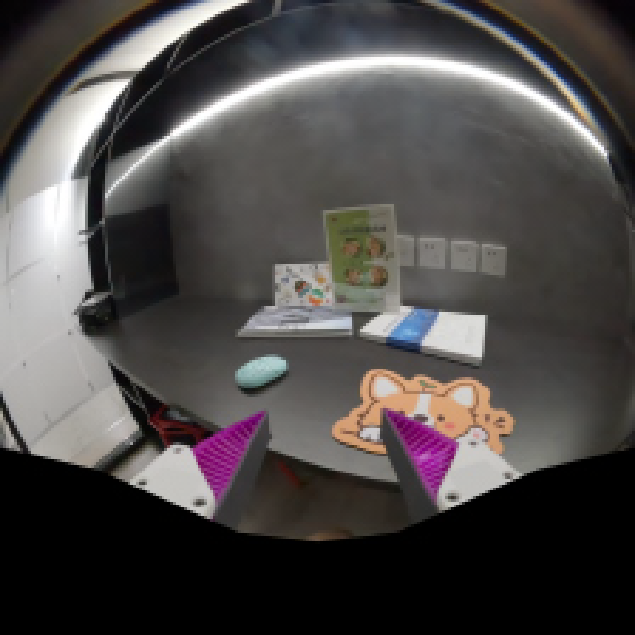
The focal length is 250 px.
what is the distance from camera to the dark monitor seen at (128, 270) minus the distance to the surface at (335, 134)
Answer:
about 223 millimetres
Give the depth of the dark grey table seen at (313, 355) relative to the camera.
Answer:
about 537 millimetres
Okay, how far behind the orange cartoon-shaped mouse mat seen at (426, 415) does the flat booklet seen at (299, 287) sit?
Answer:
about 520 millimetres
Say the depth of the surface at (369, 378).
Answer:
about 436 millimetres
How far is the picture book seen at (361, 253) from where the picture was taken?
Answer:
about 695 millimetres
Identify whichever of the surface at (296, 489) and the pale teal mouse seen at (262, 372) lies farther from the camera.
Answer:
the surface at (296, 489)
